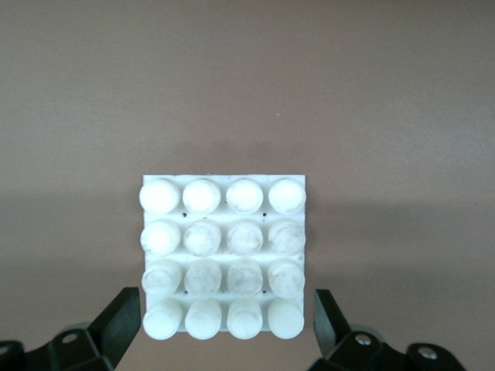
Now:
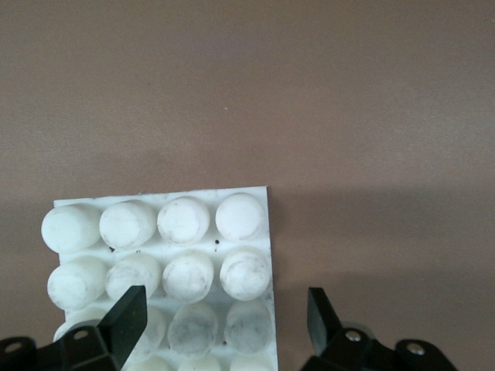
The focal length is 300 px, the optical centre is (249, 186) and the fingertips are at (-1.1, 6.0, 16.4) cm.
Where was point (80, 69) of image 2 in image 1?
[169, 75]
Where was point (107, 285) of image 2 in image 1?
[186, 239]
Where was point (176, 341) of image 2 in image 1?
[234, 283]
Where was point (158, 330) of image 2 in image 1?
[218, 277]
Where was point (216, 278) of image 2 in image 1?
[265, 239]
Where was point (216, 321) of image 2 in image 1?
[262, 273]
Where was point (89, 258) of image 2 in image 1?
[169, 220]
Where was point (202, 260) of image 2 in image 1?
[255, 226]
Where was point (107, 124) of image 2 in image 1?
[186, 119]
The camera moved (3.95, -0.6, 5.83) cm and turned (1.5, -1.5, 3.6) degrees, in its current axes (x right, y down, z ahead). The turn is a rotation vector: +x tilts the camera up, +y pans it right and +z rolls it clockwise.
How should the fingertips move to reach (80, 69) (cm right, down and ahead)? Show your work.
In image 1: (169, 75)
Lens distortion: small
With the camera's turn undone = (169, 75) rotated by (-1.5, 1.5, -3.6) degrees = (172, 89)
Parallax in x = 172 - 80 = 92 px
Pixels from centre = 172 - 249 = -77 px
Depth = (focal length * move right - pixels from centre * move ahead) / parallax = (300 * 3.95 - (-77) * 5.83) / 92 = (1185 - (-448.91)) / 92 = 1633.91 / 92 = 17.8 cm
Right of the camera: about -10.2 cm
Down from the camera: about -7.0 cm
Offset = (right, down, depth) - fingertips = (-10.2, -7.0, 17.8) - (-1.1, 6.0, 16.4) = (-9.1, -13.0, 1.4) cm
If I closed now, would that point be between the fingertips? no
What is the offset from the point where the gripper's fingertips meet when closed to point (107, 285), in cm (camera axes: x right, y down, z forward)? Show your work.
In image 1: (186, 239)
Lens distortion: small
With the camera's turn undone = (186, 239) rotated by (-1.5, 1.5, -3.6) degrees = (198, 250)
Parallax in x = 198 - 107 = 91 px
Pixels from centre = 198 - 249 = -51 px
Depth = (focal length * move right - pixels from centre * move ahead) / parallax = (300 * 3.95 - (-51) * 5.83) / 91 = (1185 - (-297.33)) / 91 = 1482.33 / 91 = 16.3 cm
Right of the camera = (x - centre x) * depth / focal length = (107 - 249) * 16.3 / 300 = -7.7 cm
Down from the camera = (y - centre y) * depth / focal length = (285 - 186) * 16.3 / 300 = 5.4 cm
Offset = (right, down, depth) - fingertips = (-7.7, 5.4, 16.3) - (-1.1, 6.0, 16.4) = (-6.6, -0.6, -0.1) cm
If I closed now, would that point be between the fingertips? no
